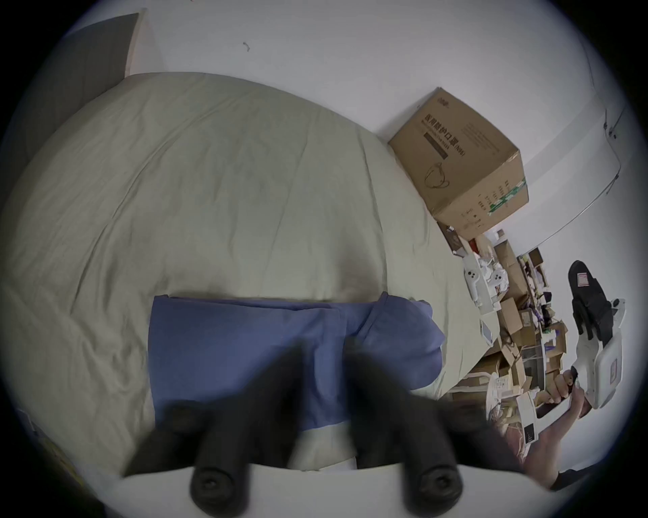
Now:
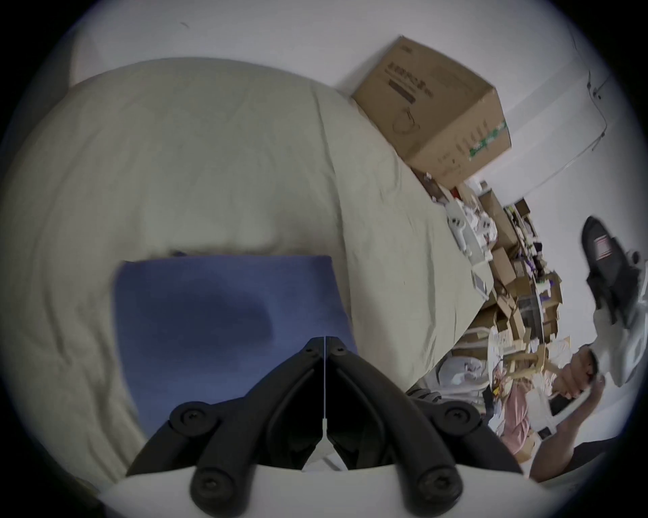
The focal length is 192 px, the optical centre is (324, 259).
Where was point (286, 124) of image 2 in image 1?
[343, 176]
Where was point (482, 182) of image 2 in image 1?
[499, 231]
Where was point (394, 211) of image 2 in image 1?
[422, 265]
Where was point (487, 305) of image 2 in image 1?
[491, 351]
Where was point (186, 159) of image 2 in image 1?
[268, 198]
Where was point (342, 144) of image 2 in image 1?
[385, 199]
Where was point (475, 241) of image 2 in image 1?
[486, 293]
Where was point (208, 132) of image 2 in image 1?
[283, 175]
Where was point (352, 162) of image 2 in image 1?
[393, 218]
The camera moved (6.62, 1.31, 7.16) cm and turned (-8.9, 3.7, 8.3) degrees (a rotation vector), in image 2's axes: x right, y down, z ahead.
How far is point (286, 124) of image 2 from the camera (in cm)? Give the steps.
Match in image 1: (343, 176)
Lens distortion: too large to triangulate
Depth ~ 34.8 cm
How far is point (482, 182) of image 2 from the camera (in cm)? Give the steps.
Match in image 1: (499, 231)
Lens distortion: too large to triangulate
Depth ~ 178.3 cm
